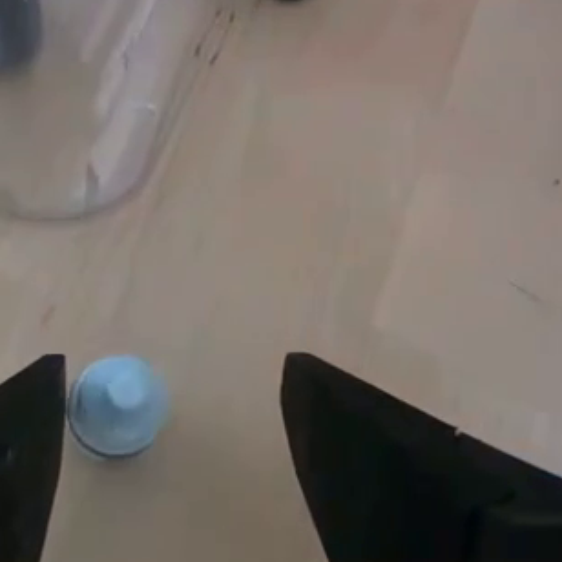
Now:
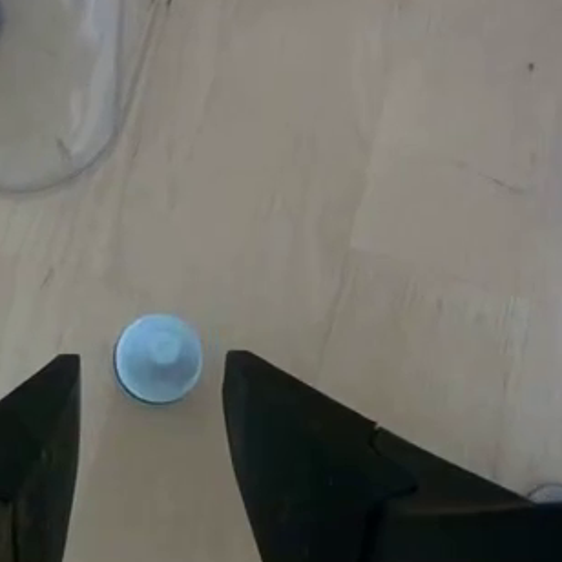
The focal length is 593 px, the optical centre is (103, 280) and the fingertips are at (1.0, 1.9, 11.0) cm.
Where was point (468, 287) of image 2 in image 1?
[484, 388]
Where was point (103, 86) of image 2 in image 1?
[138, 125]
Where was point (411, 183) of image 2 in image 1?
[434, 275]
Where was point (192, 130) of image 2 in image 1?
[222, 185]
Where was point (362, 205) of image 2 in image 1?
[384, 288]
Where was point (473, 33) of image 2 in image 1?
[503, 143]
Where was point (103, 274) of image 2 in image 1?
[109, 316]
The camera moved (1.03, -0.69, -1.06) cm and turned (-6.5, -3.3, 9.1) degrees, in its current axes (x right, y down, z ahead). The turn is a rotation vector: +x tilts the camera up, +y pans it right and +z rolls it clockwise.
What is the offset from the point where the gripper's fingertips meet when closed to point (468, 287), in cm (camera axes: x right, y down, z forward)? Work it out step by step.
Same point in image 1: (484, 388)
Lens distortion: small
Corrected for the turn = (484, 388) rotated by (6.5, 3.3, -9.1) degrees = (538, 257)
Disparity in x = 538 - 468 = 70 px
Pixels from centre = 538 - 103 = 435 px
Depth = (focal length * move right - pixels from centre * move ahead) / disparity = (593 * 1.03 - 435 * (-1.06)) / 70 = (610.79 - (-461.1)) / 70 = 1071.89 / 70 = 15.3 cm
Right of the camera = (x - centre x) * depth / focal length = (468 - 103) * 15.3 / 593 = 9.4 cm
Down from the camera = (y - centre y) * depth / focal length = (287 - 280) * 15.3 / 593 = 0.2 cm
Offset = (right, down, depth) - fingertips = (9.4, 0.2, 15.3) - (1.0, 1.9, 11.0) = (8.4, -1.7, 4.3) cm
Is that point where the fingertips would close? no
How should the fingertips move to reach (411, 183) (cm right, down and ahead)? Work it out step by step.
Same point in image 1: (434, 275)
Lens distortion: small
Corrected for the turn = (434, 275) rotated by (6.5, 3.3, -9.1) degrees = (474, 148)
Disparity in x = 474 - 411 = 63 px
Pixels from centre = 474 - 103 = 371 px
Depth = (focal length * move right - pixels from centre * move ahead) / disparity = (593 * 1.03 - 371 * (-1.06)) / 63 = (610.79 - (-393.26)) / 63 = 1004.05 / 63 = 15.9 cm
Right of the camera = (x - centre x) * depth / focal length = (411 - 103) * 15.9 / 593 = 8.3 cm
Down from the camera = (y - centre y) * depth / focal length = (183 - 280) * 15.9 / 593 = -2.6 cm
Offset = (right, down, depth) - fingertips = (8.3, -2.6, 15.9) - (1.0, 1.9, 11.0) = (7.3, -4.5, 4.9) cm
Is that point where the fingertips would close? no
